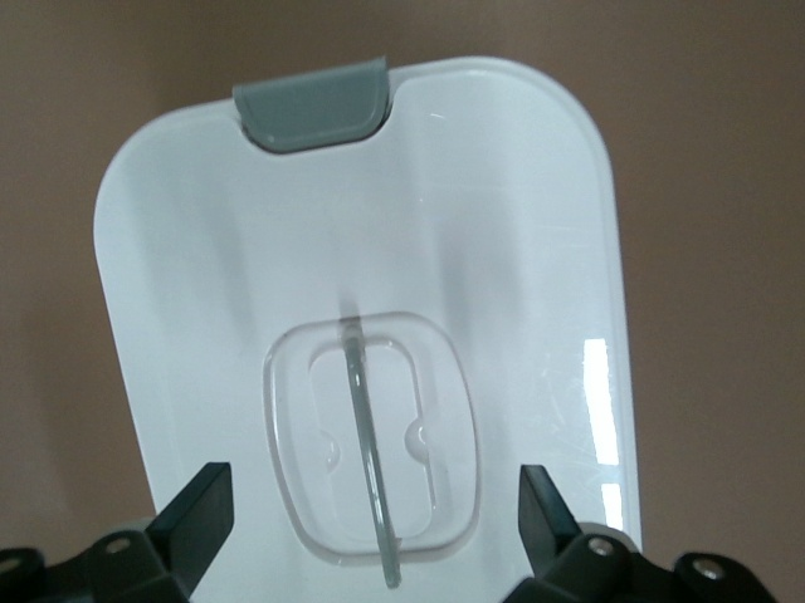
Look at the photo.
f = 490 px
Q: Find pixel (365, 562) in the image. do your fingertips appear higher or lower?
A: Higher
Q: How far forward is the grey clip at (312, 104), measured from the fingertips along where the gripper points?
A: 1.7 inches
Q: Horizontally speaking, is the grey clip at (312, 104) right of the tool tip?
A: No
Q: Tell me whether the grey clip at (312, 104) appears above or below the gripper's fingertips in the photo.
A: Above
